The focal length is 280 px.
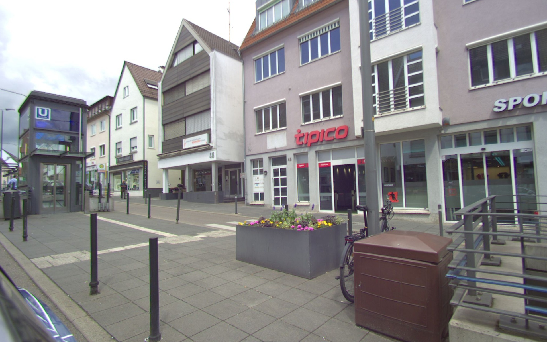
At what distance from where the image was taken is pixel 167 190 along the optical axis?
78.5 feet

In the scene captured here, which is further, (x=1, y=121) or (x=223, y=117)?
(x=1, y=121)

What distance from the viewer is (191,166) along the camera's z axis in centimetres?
2189

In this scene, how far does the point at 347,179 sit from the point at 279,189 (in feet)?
19.7

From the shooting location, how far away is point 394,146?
1362 cm

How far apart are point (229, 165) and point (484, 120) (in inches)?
650

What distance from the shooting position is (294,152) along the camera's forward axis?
48.6 feet

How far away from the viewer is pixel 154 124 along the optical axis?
1076 inches

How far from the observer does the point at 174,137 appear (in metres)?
23.1

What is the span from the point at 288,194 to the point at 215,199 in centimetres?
493

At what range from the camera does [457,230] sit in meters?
9.05

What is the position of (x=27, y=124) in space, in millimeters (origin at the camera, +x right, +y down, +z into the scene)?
(-11342, -2070, 13353)

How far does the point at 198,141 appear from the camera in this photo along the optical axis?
796 inches

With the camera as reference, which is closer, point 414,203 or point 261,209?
point 414,203

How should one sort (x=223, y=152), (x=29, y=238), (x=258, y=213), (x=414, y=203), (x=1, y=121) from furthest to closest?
1. (x=1, y=121)
2. (x=223, y=152)
3. (x=258, y=213)
4. (x=414, y=203)
5. (x=29, y=238)

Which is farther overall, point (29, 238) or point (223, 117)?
point (223, 117)

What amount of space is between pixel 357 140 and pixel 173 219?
8.51m

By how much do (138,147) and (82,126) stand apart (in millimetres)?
14381

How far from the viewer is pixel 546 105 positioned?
8.56 m

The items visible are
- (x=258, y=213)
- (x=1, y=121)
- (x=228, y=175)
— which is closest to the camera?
(x=258, y=213)

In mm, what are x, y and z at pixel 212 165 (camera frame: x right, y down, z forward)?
(-4416, -348, 21965)

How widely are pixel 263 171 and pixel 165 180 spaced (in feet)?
33.7

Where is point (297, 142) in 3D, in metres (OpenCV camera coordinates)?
(1.44, -1.38, 14.58)
